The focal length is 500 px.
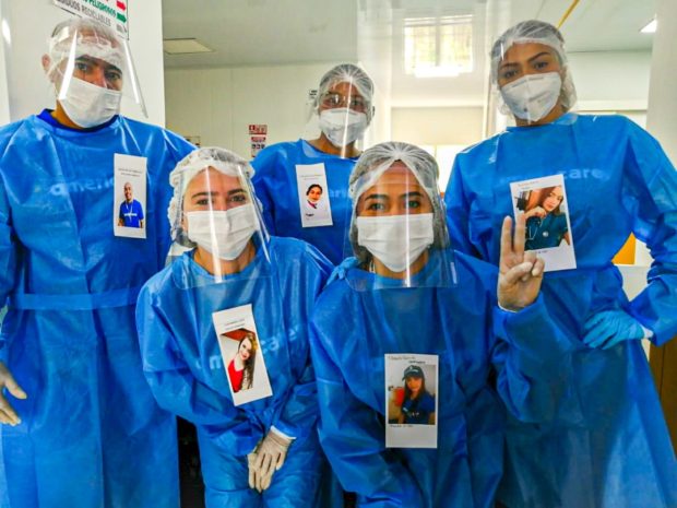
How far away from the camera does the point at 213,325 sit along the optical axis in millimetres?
1345

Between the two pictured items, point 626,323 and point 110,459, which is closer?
point 626,323

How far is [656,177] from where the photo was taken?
1.29 meters

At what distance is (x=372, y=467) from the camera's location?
49.5 inches

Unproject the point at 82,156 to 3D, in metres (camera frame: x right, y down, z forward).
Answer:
(-0.75, -0.29, 1.48)

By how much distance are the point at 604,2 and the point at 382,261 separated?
84.9 inches

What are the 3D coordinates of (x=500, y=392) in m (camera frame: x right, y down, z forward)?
(0.41, 0.35, 1.28)

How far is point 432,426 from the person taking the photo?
128 cm

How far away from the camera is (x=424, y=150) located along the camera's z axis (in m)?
1.36

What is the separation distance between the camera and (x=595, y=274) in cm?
135

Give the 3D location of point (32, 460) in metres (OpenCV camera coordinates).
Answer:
(-0.90, 0.61, 1.48)

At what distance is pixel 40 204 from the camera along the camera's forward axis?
142 centimetres

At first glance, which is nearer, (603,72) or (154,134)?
(154,134)

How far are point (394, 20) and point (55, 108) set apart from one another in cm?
216

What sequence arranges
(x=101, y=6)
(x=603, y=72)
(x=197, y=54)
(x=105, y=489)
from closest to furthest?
(x=105, y=489) < (x=101, y=6) < (x=603, y=72) < (x=197, y=54)

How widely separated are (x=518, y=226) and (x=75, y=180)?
3.98 ft

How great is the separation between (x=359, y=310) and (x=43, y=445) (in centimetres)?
101

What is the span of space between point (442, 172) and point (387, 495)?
37.7 inches

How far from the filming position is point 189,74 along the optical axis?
365cm

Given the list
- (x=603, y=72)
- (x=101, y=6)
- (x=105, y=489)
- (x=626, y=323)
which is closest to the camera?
(x=626, y=323)

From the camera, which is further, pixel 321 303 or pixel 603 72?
pixel 603 72

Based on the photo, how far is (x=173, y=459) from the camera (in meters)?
1.59

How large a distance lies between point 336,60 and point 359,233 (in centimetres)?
151
